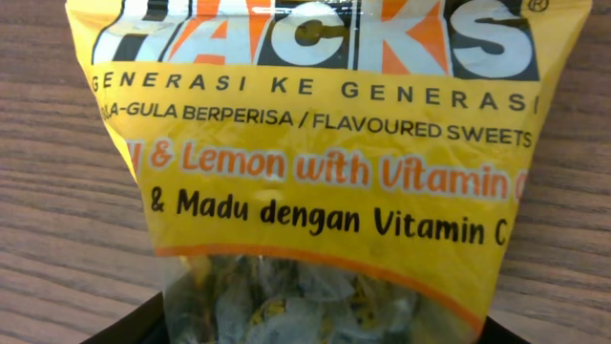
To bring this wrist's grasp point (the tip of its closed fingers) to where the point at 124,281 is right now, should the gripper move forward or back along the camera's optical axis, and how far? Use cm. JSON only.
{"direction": "forward", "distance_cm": 2.0}

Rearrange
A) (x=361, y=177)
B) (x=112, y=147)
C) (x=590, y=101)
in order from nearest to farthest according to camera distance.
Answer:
1. (x=361, y=177)
2. (x=590, y=101)
3. (x=112, y=147)

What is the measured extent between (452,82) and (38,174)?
0.138m

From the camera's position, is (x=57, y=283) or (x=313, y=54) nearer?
(x=313, y=54)

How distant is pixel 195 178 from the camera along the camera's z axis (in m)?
0.060

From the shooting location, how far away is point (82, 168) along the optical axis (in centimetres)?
10.9

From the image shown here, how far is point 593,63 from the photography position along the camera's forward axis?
78mm

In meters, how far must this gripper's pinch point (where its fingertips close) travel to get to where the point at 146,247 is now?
0.060

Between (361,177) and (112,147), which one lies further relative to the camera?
(112,147)

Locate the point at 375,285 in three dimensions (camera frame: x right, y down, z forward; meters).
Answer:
(0.012, 0.021, 0.057)

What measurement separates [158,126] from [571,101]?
0.102 metres

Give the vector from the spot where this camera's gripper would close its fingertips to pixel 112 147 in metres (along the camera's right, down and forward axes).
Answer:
(-0.066, -0.042, 0.010)

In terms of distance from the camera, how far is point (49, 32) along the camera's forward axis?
100 millimetres

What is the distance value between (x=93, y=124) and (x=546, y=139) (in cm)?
14.0

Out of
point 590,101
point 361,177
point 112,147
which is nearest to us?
point 361,177

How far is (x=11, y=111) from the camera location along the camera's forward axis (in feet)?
0.356

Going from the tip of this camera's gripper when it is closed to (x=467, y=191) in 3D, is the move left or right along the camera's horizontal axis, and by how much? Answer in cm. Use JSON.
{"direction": "right", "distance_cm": 3.0}

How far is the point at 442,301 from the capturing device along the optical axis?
2.21 inches

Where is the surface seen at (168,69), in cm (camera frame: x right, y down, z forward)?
(-3.0, -2.2, 6.7)

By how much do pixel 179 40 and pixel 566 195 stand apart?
0.109m

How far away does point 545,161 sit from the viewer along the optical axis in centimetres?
8.5

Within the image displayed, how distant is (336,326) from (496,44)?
0.216 feet

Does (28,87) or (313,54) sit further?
(28,87)

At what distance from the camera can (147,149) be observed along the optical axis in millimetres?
62

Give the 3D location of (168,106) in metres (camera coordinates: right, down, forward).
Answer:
(-0.029, -0.014, 0.064)

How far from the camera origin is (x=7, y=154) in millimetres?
112

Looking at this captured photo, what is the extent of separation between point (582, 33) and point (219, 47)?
0.294ft
